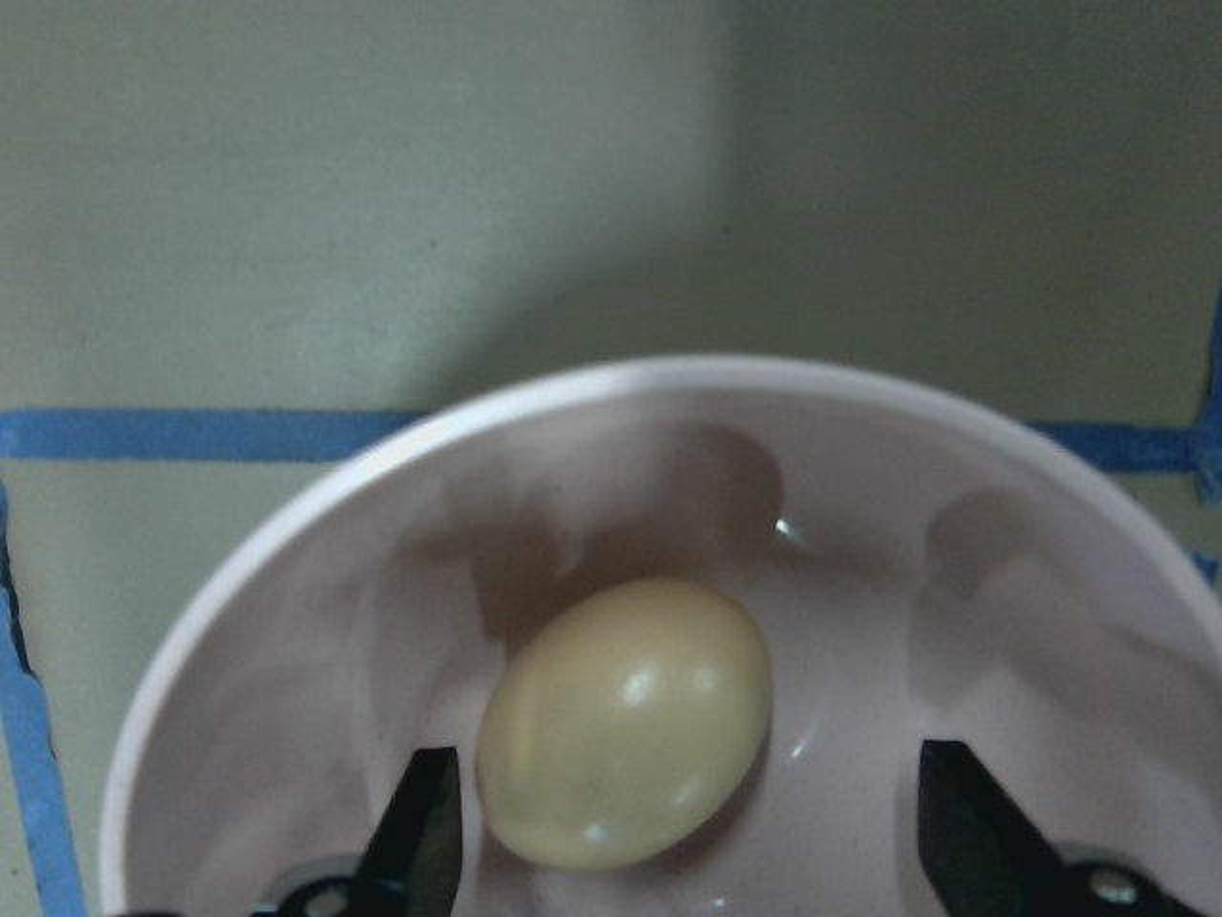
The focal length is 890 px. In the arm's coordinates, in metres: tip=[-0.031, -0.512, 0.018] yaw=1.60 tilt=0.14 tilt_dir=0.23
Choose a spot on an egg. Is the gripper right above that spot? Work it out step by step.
Egg: at (625, 747)
Spot straight below the gripper: (684, 779)
Gap right in the picture ≈ -0.011 m
Gap up in the picture ≈ 0.017 m
Picture right, in the arm's axes = (cos(yaw), sin(yaw)) = (cos(1.60), sin(1.60)) = (-0.029, 1.000)
Picture up, in the arm's axes = (-sin(yaw), cos(yaw)) = (-1.000, -0.029)
Move = gap right × picture right + gap up × picture up = -0.011 × (-0.029, 1.000) + 0.017 × (-1.000, -0.029) = (-0.017, -0.011) m
Goal = tip + move = (-0.031, -0.512) + (-0.017, -0.011) = (-0.048, -0.523) m
Distance to move = √((-0.017)² + (-0.011)²) = 0.02025 m
Lined up (within 0.02 m)? 0.02025 ≥ 0.02, so no
